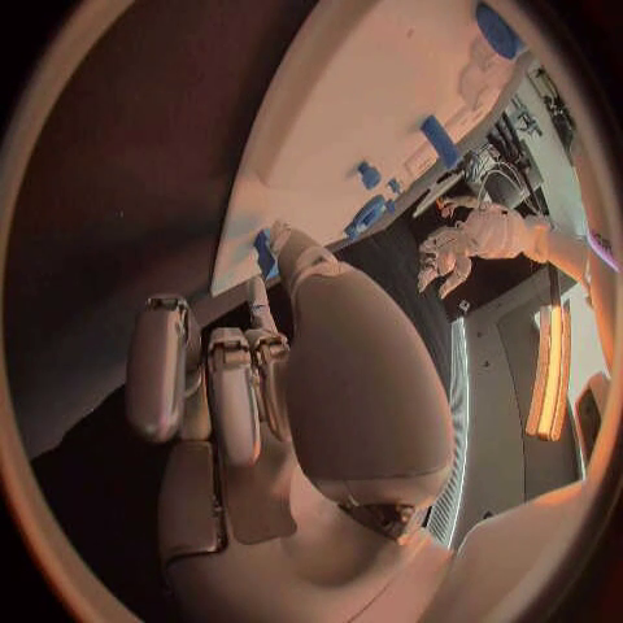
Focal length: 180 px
- Depth reading at the point at [201, 251]? (in centimeters) No need to be exact. Format: JSON
- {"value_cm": 10}
- Estimate the camera's range to the point at [184, 190]. (in centimeters) No need to be exact. Format: JSON
- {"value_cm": 6}
- Tell me the distance between the point at [247, 203] and the point at [210, 166]. (in centimeters) No need to be exact. Format: JSON
- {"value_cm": 3}
- Find the distance between the point at [248, 251] and the camera. (in centimeters) No need to be exact. Format: JSON
- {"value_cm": 14}
- Under 20 centimeters from the camera, the point at [190, 249]? Format: JSON
- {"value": true}
- From the camera, how far is the point at [247, 203]? (in centimeters) No need to be exact. Format: JSON
- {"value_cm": 9}
